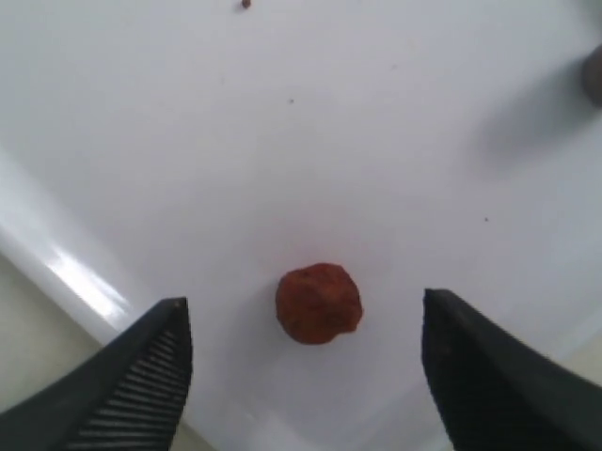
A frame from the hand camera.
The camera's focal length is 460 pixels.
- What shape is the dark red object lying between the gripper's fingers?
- Roundish, with uneven edges
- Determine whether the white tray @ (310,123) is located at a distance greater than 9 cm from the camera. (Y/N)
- Y
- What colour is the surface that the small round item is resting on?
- The surface is white, looking slightly grey in places.
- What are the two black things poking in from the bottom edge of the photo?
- Gripper fingers
